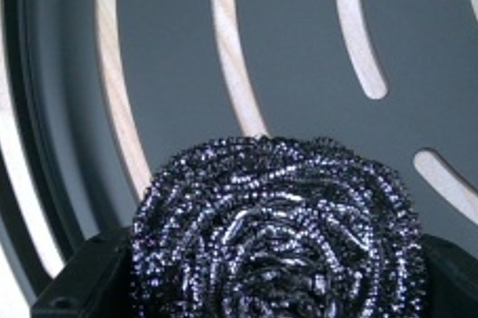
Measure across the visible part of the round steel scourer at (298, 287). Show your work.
True size ≈ 4.6 cm
Opposite edges: (133, 287), (424, 287)
Size in pixels = 424 - 133 = 291 px
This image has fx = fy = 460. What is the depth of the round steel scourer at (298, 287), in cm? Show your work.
Depth = focal length × true size / size in pixels = 460 × 4.6 / 291 = 7.3 cm
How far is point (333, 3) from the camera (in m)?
0.148
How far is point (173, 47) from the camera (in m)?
0.153
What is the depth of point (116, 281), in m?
0.076
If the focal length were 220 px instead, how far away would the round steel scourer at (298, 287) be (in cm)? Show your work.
Depth = focal length × true size / size in pixels = 220 × 4.6 / 291 = 3.5 cm
